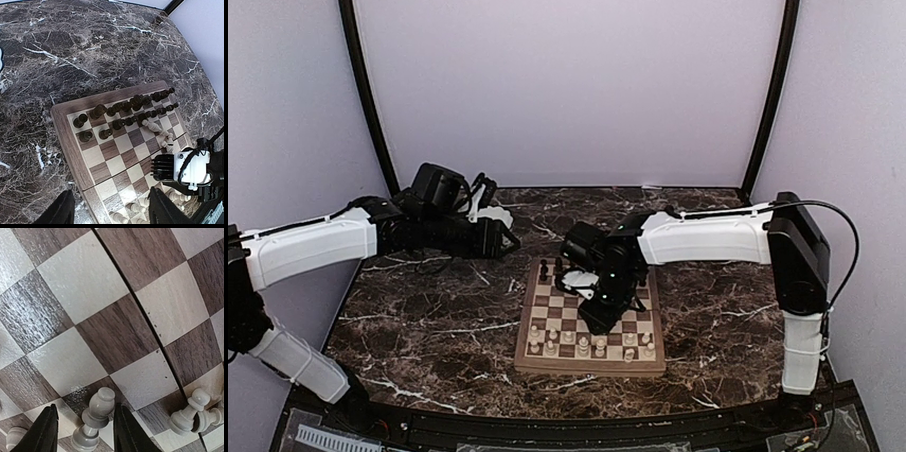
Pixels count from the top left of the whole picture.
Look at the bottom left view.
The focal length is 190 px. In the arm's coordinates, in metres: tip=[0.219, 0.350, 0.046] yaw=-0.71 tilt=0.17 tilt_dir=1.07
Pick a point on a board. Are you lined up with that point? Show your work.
Board: pixel (79, 277)
Going straight down, the gripper lands at: (85, 415)
Error right in the picture ≈ -0.002 m
Error up in the picture ≈ 0.070 m
Picture right, in the arm's axes = (cos(yaw), sin(yaw)) = (cos(-0.71), sin(-0.71)) = (0.758, -0.652)
Picture up, in the arm's axes = (-sin(yaw), cos(yaw)) = (0.652, 0.758)
Move = error right × picture right + error up × picture up = -0.002 × (0.758, -0.652) + 0.070 × (0.652, 0.758) = (0.044, 0.054) m
Goal = tip + move = (0.219, 0.350) + (0.044, 0.054) = (0.263, 0.404) m
Length of the move = √(0.044² + 0.054²) = 0.070 m
Lined up (within 0.02 m)? 0.070 ≥ 0.02, so no
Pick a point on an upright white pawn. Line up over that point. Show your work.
Upright white pawn: pixel (94, 413)
Going straight down, the gripper lands at: (85, 415)
Error right in the picture ≈ 0.005 m
Error up in the picture ≈ 0.006 m
Picture right, in the arm's axes = (cos(yaw), sin(yaw)) = (cos(-0.71), sin(-0.71)) = (0.758, -0.652)
Picture up, in the arm's axes = (-sin(yaw), cos(yaw)) = (0.652, 0.758)
Move = error right × picture right + error up × picture up = 0.005 × (0.758, -0.652) + 0.006 × (0.652, 0.758) = (0.008, 0.001) m
Goal = tip + move = (0.219, 0.350) + (0.008, 0.001) = (0.227, 0.351) m
Length of the move = √(0.008² + 0.001²) = 0.008 m
Lined up already (within 0.02 m)? 0.008 < 0.02, so yes
